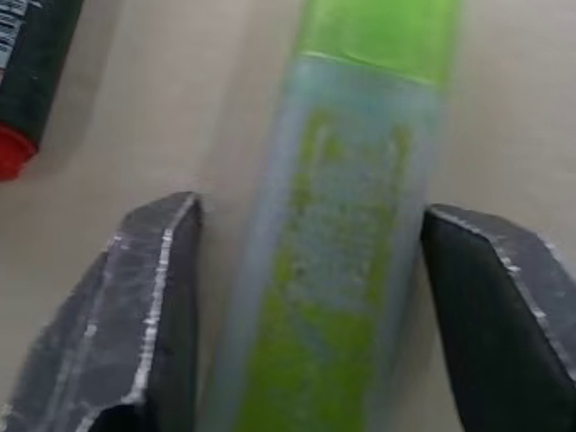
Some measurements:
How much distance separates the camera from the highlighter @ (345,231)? 0.090 meters
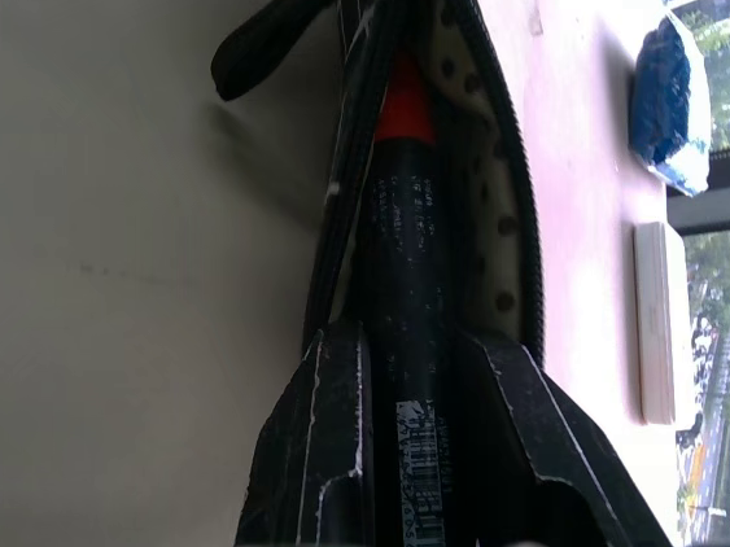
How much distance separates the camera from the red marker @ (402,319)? 0.092 meters
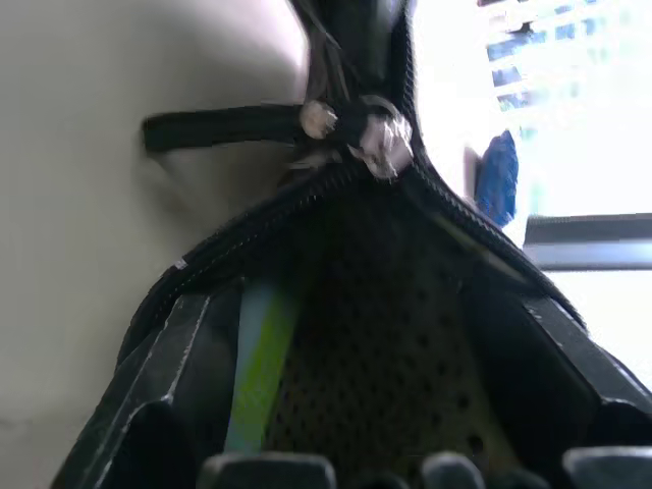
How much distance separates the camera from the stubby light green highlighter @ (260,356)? 0.102 meters
